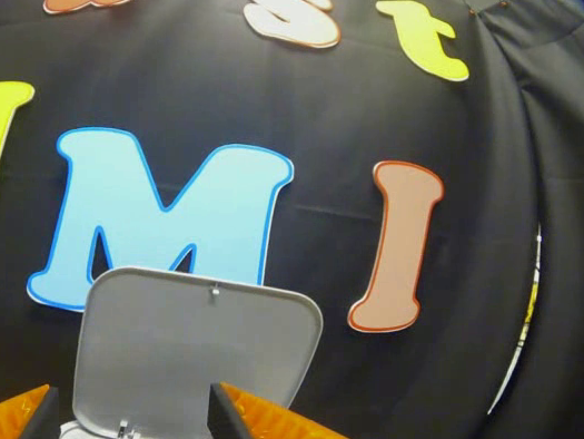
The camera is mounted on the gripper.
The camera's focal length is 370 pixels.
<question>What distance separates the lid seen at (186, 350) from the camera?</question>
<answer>Approx. 9.6 inches</answer>
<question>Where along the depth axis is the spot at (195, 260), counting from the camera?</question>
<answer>Approx. 17.4 inches</answer>
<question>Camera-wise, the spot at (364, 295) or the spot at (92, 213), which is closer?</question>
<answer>The spot at (92, 213)</answer>
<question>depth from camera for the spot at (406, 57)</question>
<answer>Approx. 24.2 inches</answer>
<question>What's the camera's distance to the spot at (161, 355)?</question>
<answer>Approx. 9.4 inches</answer>
